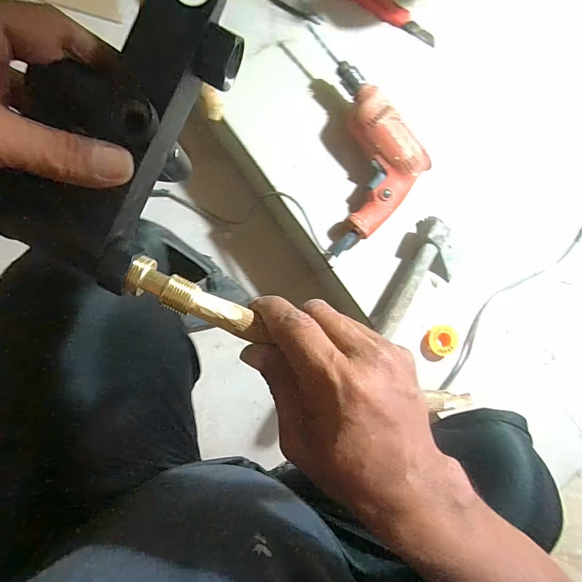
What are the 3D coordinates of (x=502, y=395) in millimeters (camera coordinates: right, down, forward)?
(425, 210, 707)

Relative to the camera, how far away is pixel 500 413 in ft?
1.367

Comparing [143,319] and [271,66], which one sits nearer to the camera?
[143,319]

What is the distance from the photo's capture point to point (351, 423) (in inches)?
6.56

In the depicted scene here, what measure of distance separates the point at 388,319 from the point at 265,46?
47.6 centimetres

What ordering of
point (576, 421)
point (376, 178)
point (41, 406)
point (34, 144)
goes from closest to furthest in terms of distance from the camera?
point (34, 144) < point (41, 406) < point (376, 178) < point (576, 421)

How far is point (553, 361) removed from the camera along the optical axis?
0.635 meters

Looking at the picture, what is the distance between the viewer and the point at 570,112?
65.0 cm

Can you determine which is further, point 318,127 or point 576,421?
point 576,421

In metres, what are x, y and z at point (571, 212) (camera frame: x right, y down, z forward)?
(0.507, -0.141, 0.633)

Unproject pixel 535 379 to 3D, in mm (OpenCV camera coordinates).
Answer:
(462, 168, 664)

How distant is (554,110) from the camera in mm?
652

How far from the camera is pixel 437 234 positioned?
542 millimetres

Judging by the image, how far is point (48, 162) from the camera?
165 mm

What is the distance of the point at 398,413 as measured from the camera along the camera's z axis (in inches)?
7.24

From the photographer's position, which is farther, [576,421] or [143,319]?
[576,421]

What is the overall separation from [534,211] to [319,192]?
41.2cm

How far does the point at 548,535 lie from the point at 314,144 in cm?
57.6

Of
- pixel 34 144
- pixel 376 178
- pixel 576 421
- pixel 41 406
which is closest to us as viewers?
pixel 34 144

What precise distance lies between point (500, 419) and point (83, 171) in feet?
1.522

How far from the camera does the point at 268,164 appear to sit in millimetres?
577

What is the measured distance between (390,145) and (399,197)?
78 mm

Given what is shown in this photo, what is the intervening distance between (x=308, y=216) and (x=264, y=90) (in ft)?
0.701
